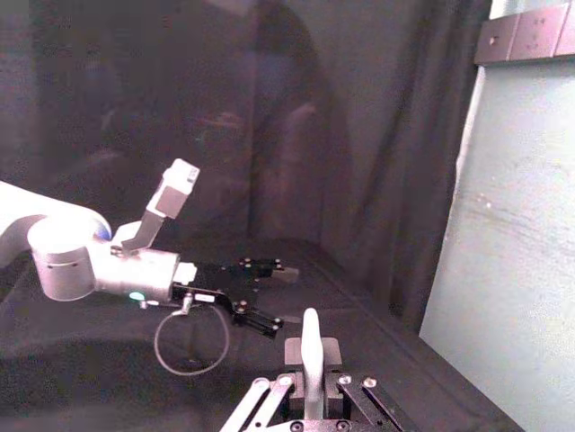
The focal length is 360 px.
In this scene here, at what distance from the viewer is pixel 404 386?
0.462m

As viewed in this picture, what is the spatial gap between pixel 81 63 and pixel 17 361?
55.8 centimetres

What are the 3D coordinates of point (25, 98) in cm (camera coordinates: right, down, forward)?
(-52.1, -23.5, 69.9)

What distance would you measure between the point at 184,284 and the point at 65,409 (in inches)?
6.94

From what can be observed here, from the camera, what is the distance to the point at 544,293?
0.686 meters

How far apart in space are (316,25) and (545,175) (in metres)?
0.555

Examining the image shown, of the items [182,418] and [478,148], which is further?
[478,148]

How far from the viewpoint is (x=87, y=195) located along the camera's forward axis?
78.9 cm

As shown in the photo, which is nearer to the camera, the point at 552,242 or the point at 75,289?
the point at 75,289

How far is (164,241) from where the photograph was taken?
848 millimetres

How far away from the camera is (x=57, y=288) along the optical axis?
385 mm

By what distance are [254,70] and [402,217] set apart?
0.507m

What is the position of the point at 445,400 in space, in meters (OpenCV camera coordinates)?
(0.201, 0.232, 0.445)

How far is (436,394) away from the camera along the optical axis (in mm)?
452

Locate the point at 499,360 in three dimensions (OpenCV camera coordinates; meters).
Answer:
(0.466, 0.315, 0.768)

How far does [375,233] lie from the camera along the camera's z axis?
933 mm

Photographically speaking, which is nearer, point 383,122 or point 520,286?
point 520,286

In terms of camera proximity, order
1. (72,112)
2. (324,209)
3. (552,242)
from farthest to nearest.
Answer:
(324,209)
(72,112)
(552,242)

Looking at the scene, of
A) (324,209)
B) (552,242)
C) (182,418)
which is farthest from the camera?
(324,209)

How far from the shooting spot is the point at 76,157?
2.481ft

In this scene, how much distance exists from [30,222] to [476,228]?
0.849m

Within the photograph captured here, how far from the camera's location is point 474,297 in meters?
0.826

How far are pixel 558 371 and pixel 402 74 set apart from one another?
683mm
